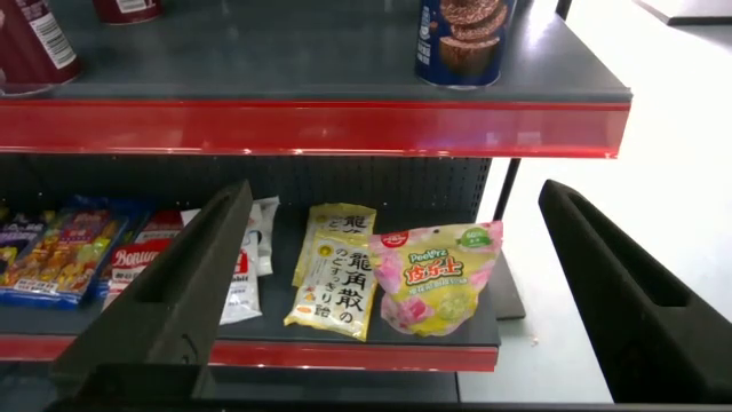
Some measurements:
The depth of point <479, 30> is 25.0 centimetres.
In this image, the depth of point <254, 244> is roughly 66.3 centimetres.
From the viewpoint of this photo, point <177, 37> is 37.5 centimetres away.
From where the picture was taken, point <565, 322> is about 124.9 centimetres away.
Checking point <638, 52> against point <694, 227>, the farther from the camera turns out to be point <638, 52>.
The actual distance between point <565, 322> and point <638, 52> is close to 225.8 centimetres.
